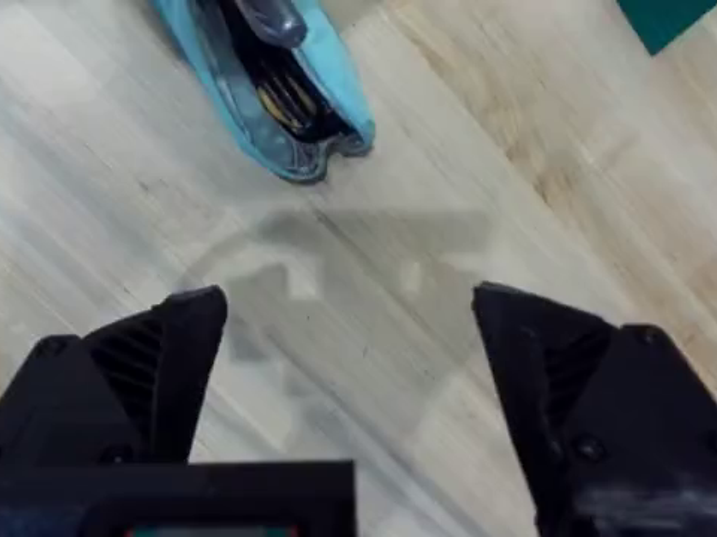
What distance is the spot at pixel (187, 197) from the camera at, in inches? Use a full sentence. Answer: The distance between the lens and the spot at pixel (187, 197) is 15.3 in.
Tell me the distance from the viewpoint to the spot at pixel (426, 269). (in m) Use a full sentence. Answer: The depth of the spot at pixel (426, 269) is 0.420 m.
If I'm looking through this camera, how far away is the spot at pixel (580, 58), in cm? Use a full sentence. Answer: From the viewpoint of this photo, the spot at pixel (580, 58) is 41.3 cm away.
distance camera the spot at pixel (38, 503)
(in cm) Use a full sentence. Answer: The spot at pixel (38, 503) lies at roughly 9.4 cm from the camera.
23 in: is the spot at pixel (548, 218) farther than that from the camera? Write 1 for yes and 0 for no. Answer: 0
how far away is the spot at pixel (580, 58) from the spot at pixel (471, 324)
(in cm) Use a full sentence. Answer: From the spot at pixel (471, 324) to the spot at pixel (580, 58) it is 21.8 cm.
